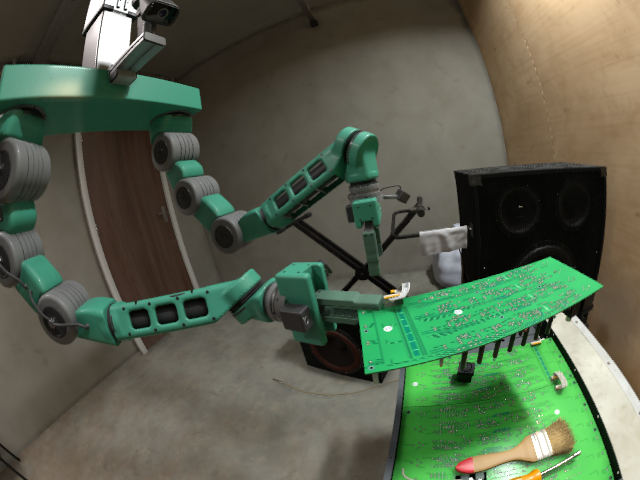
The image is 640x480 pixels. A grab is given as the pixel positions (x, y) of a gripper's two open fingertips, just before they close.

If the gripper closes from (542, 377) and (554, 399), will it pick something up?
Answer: No

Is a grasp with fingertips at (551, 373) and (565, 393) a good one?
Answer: Yes

